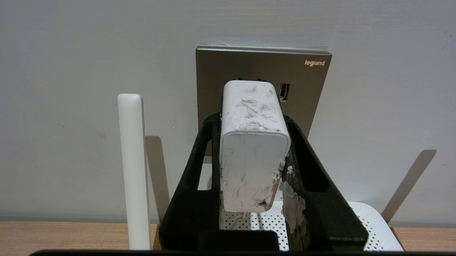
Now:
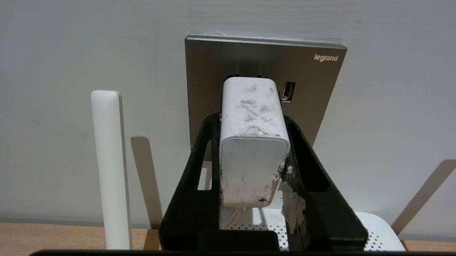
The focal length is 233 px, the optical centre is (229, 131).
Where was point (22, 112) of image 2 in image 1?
[48, 116]
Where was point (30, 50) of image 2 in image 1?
[60, 61]
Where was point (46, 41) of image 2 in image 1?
[74, 53]
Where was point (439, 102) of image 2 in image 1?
[413, 99]
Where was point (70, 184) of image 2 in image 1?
[87, 182]
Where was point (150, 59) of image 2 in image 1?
[164, 67]
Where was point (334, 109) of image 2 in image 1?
[324, 107]
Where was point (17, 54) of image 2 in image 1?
[49, 65]
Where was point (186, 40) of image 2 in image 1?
[197, 50]
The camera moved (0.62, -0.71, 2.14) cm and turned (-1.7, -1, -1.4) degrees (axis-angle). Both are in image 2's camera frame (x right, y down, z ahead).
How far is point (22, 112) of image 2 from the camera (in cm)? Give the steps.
Match in image 1: (48, 116)
Lens distortion: small
With the camera's turn undone = (48, 116) rotated by (1.7, 1, 1.4) degrees = (54, 105)
Parallax in x = 54 - 22 = 32 px
Pixels from centre = 54 - 229 = -175 px
Depth = (focal length * move right - pixels from centre * move ahead) / parallax = (233 * 0.62 - (-175) * 2.14) / 32 = (144.46 - (-374.5)) / 32 = 518.96 / 32 = 16.2 cm
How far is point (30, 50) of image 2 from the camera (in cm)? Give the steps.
Match in image 1: (60, 61)
Lens distortion: small
With the camera's turn undone = (60, 61) rotated by (1.7, 1, 1.4) degrees = (66, 50)
Parallax in x = 66 - 30 = 36 px
Pixels from centre = 66 - 229 = -163 px
Depth = (focal length * move right - pixels from centre * move ahead) / parallax = (233 * 0.62 - (-163) * 2.14) / 36 = (144.46 - (-348.82)) / 36 = 493.28 / 36 = 13.7 cm
